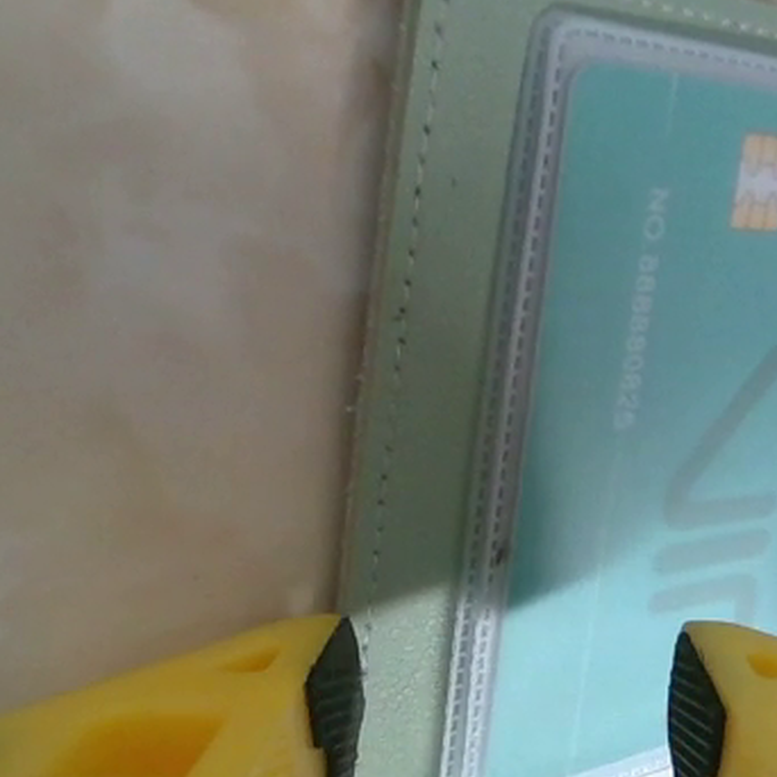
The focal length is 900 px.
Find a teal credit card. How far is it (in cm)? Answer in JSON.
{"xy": [721, 212], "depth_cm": 10.1}
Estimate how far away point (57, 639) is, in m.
0.083
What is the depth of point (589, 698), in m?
0.111
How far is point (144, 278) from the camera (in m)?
0.079
